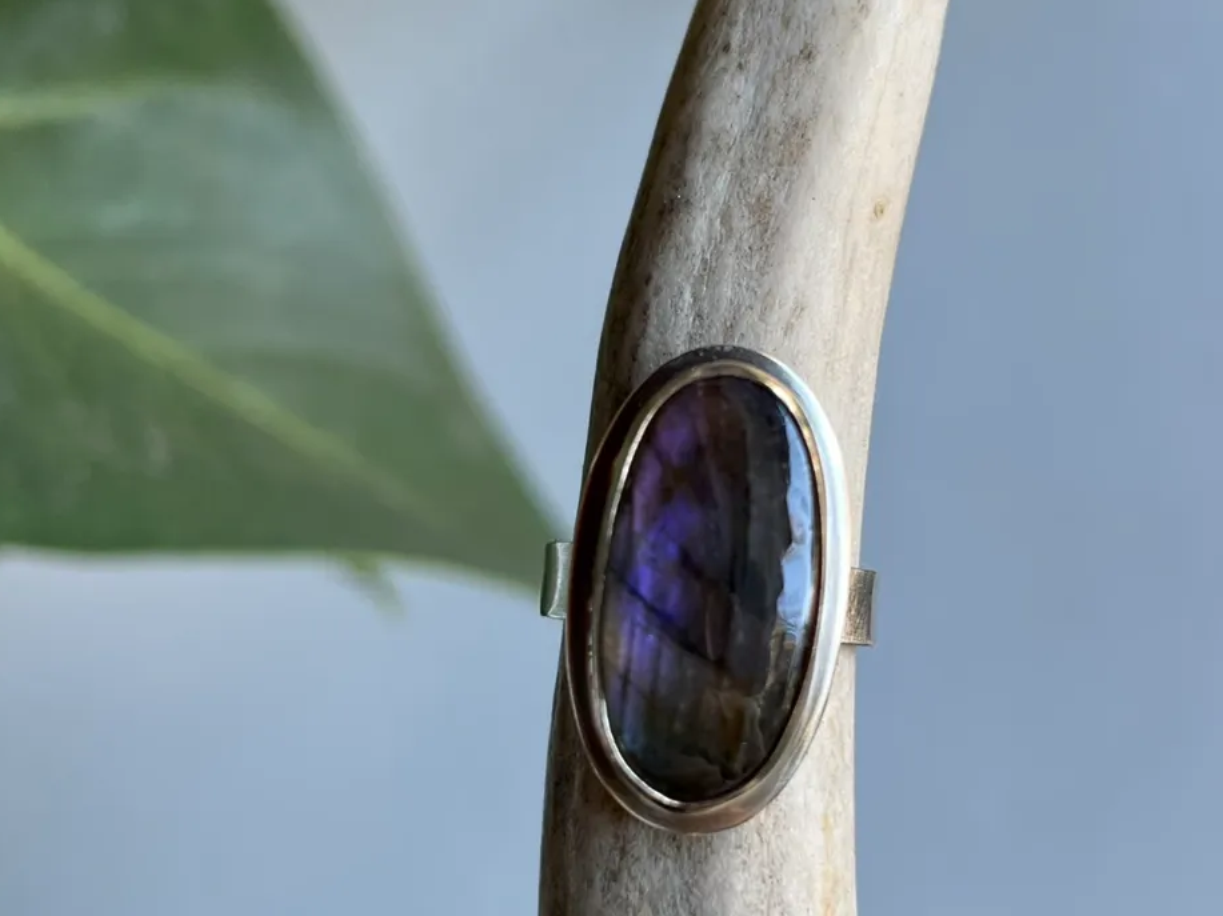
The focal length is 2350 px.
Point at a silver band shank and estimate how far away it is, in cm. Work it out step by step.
Position in the image: (852, 618)
Opposite edges: (540, 580), (874, 611)
Size in the image = √((874 − 540)² + (611 − 580)²) = 335 px
Actual size ≈ 2.0 cm
Distance from the camera = focal length × actual size ÷ size in the image = 2350 × 2.0 ÷ 335 = 14.0 cm
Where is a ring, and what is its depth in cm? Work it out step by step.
Position in the image: (708, 587)
Opposite edges: (680, 831), (732, 348)
Size in the image = √((732 − 680)² + (831 − 348)²) = 486 px
Actual size ≈ 2.8 cm
Distance from the camera = focal length × actual size ÷ size in the image = 2350 × 2.8 ÷ 486 = 13.5 cm
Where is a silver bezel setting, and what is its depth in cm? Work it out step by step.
Position in the image: (596, 559)
Opposite edges: (676, 831), (732, 348)
Size in the image = √((732 − 676)² + (831 − 348)²) = 486 px
Actual size ≈ 2.8 cm
Distance from the camera = focal length × actual size ÷ size in the image = 2350 × 2.8 ÷ 486 = 13.5 cm
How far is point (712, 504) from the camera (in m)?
0.138
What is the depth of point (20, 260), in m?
0.167
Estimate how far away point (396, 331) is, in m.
0.185
